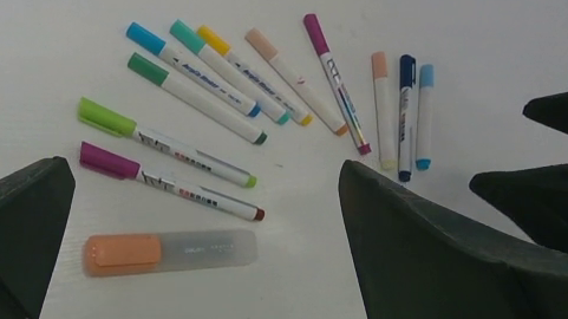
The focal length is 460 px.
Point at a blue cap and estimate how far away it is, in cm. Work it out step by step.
Location: (137, 34)
Endpoints: (129, 28), (161, 49)
Apparent size = sqrt((161 - 129)^2 + (49 - 28)^2) = 38 px
Real size: about 2.9 cm
Distance from the camera = focal length * real size / apparent size = 460 * 2.9 / 38 = 35.1 cm
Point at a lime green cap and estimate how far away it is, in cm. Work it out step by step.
Location: (92, 115)
Endpoints: (79, 107), (133, 132)
Apparent size = sqrt((133 - 79)^2 + (132 - 107)^2) = 60 px
Real size: about 4.0 cm
Distance from the camera = focal length * real size / apparent size = 460 * 4.0 / 60 = 30.7 cm
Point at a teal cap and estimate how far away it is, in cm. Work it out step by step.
Location: (182, 32)
Endpoints: (172, 24), (201, 49)
Apparent size = sqrt((201 - 172)^2 + (49 - 24)^2) = 38 px
Real size: about 3.0 cm
Distance from the camera = focal length * real size / apparent size = 460 * 3.0 / 38 = 36.3 cm
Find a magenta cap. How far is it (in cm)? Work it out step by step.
Location: (96, 158)
Endpoints: (80, 152), (136, 175)
Apparent size = sqrt((136 - 80)^2 + (175 - 152)^2) = 61 px
Real size: about 3.9 cm
Distance from the camera = focal length * real size / apparent size = 460 * 3.9 / 61 = 29.4 cm
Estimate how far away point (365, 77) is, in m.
0.452
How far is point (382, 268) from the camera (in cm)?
11.1
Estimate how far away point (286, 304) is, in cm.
33.1
